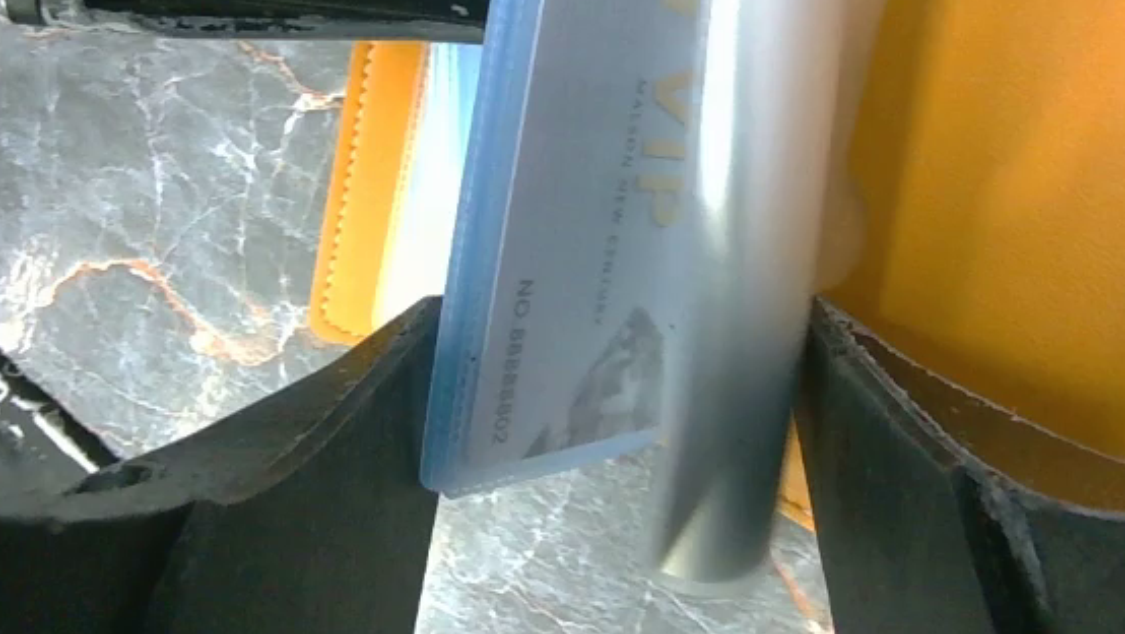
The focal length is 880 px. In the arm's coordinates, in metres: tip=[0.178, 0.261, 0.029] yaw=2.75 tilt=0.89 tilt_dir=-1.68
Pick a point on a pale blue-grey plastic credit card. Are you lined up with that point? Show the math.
Pale blue-grey plastic credit card: pixel (561, 313)
Going straight down, the gripper lands at: (621, 313)
Gap right in the picture ≈ 0.001 m
Gap up in the picture ≈ 0.004 m
Picture right, in the arm's axes = (cos(yaw), sin(yaw)) = (cos(2.75), sin(2.75)) = (-0.924, 0.382)
Picture up, in the arm's axes = (-sin(yaw), cos(yaw)) = (-0.382, -0.924)
Move = gap right × picture right + gap up × picture up = 0.001 × (-0.924, 0.382) + 0.004 × (-0.382, -0.924) = (-0.002, -0.003) m
Target = tip + move = (0.178, 0.261) + (-0.002, -0.003) = (0.176, 0.258) m
Length of the move = √((-0.002)² + (-0.003)²) = 0.004 m
Lined up (within 0.02 m)? 0.004 < 0.02, so yes
